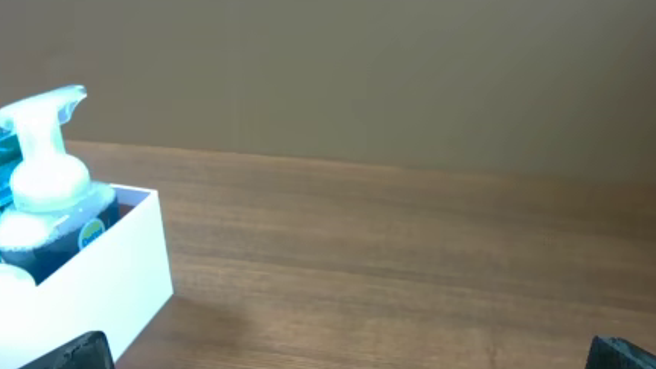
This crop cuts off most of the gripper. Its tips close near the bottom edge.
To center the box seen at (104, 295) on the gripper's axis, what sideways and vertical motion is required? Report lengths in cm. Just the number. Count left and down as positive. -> (16.1, 12.2)
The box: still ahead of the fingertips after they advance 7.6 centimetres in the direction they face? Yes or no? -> Yes
